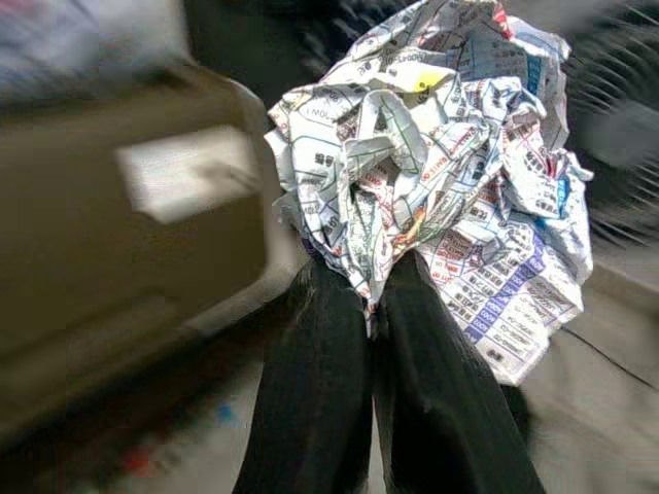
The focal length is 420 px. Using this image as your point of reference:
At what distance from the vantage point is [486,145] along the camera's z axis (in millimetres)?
100

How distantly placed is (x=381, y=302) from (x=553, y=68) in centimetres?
8.9

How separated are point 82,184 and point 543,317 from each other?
0.953 ft

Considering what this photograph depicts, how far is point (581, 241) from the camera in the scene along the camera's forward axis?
12.1 cm

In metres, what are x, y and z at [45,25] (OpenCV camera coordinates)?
(-0.207, -0.161, 0.309)

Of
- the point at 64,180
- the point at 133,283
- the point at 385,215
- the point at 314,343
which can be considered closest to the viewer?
the point at 314,343

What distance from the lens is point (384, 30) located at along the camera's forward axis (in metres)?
0.101

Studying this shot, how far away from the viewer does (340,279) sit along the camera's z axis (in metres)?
0.076

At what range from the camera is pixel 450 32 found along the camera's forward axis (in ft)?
0.338

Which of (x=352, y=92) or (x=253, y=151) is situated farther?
(x=253, y=151)

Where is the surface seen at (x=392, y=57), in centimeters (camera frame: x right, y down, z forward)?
(1.5, -4.4, 9.9)

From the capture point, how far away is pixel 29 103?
323 mm

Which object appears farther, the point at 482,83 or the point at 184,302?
the point at 184,302

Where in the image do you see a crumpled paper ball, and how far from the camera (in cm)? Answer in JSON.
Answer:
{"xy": [432, 175], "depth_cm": 9.2}

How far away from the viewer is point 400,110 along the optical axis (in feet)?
0.294

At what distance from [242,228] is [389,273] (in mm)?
311

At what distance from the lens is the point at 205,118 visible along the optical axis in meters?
0.343

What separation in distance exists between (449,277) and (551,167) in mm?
45
